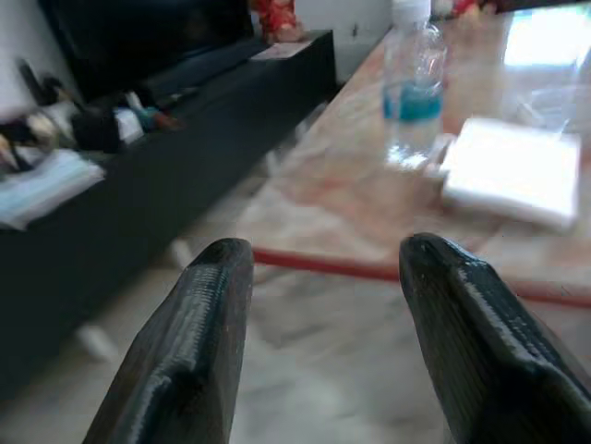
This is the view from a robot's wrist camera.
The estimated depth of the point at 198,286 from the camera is 69 millimetres.
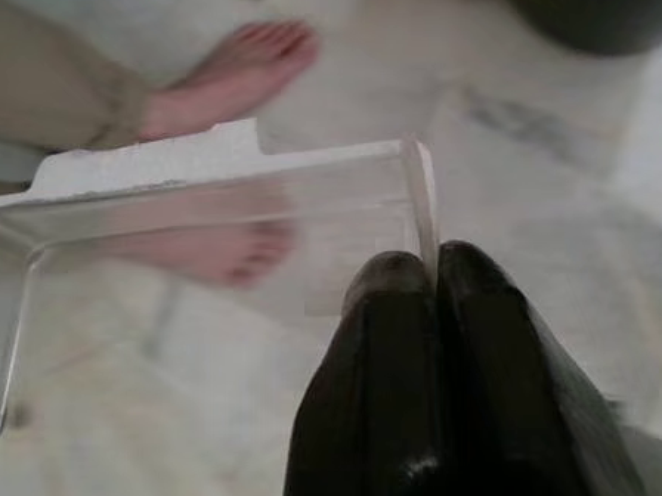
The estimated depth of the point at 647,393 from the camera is 575 millimetres.
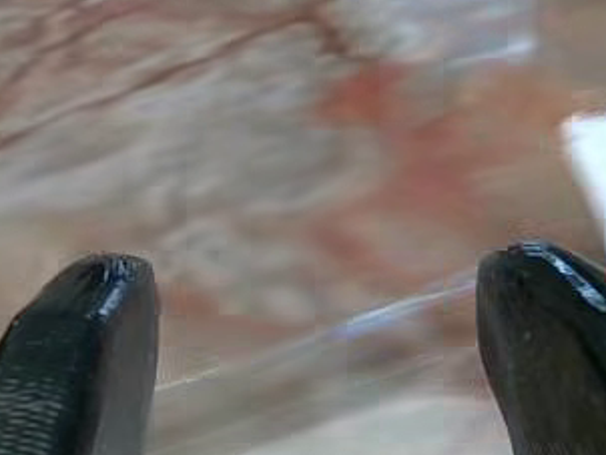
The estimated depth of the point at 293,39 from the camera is 460 millimetres.
